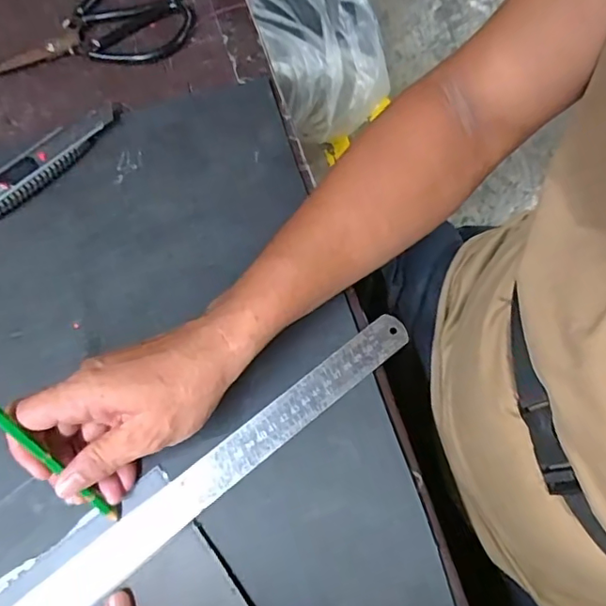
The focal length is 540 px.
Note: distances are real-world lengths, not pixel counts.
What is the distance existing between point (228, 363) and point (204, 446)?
81 mm

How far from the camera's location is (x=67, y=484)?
34.5cm

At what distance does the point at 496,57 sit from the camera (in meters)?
0.324

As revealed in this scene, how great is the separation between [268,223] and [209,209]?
53mm

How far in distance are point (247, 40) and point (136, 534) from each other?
17.06 inches

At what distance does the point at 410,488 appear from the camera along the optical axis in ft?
1.252

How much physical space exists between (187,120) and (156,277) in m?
0.153

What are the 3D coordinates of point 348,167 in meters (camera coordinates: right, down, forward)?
(0.033, -0.098, 0.382)

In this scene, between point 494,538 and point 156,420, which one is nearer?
point 156,420

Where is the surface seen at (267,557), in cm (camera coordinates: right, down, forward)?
(-2.3, 16.7, 37.1)

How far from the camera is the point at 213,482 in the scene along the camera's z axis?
38.5cm

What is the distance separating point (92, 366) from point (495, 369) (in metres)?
0.258

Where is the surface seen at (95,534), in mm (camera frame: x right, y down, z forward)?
(-138, 153, 380)

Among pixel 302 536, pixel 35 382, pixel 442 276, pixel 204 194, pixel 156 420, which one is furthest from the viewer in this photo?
pixel 442 276

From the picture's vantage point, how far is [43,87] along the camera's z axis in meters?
0.498

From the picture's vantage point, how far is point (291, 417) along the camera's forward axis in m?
0.396

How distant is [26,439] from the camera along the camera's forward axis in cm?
33.4

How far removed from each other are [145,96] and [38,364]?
0.251m

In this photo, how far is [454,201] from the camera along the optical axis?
406 mm

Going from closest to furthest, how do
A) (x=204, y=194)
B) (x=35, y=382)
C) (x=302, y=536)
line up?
1. (x=302, y=536)
2. (x=35, y=382)
3. (x=204, y=194)

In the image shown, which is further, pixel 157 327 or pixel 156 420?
pixel 157 327

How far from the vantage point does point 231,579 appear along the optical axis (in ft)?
1.209
